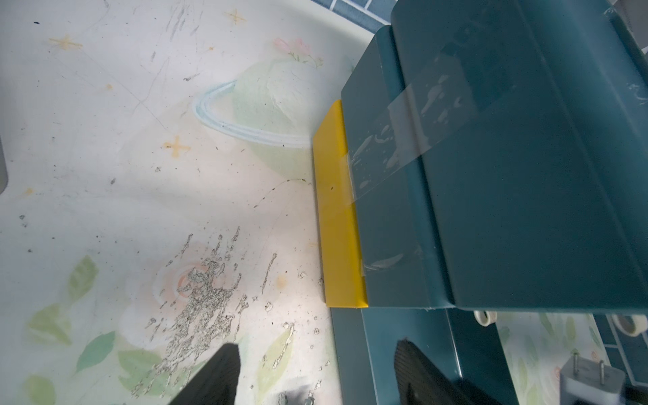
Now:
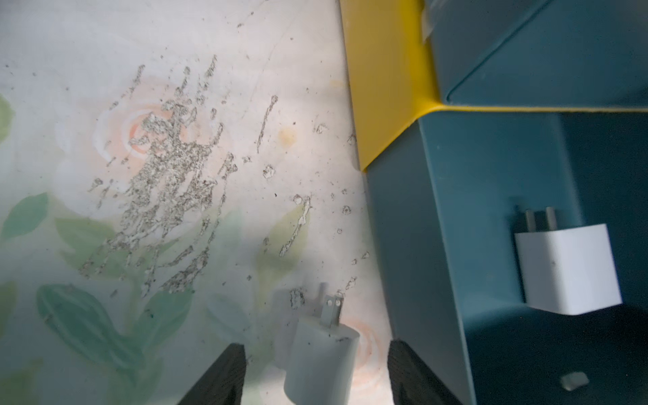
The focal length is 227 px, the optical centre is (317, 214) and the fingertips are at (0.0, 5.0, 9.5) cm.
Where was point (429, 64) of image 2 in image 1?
[363, 286]
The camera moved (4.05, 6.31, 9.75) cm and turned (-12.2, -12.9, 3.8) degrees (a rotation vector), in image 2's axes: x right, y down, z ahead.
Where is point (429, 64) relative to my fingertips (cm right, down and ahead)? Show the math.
Same point in image 1: (363, 286)
Lens distortion: small, but non-square pixels can throw off triangulation
Depth by eye ≈ 8.5 cm
Right of the camera ≈ 4.2 cm
Down from the camera ≈ -5.3 cm
From the fingertips = (right, down, depth) − fingertips = (4.2, -5.3, 8.5) − (0.0, 5.0, 9.5) = (4.2, -10.3, -1.0) cm
Between the fingers? no
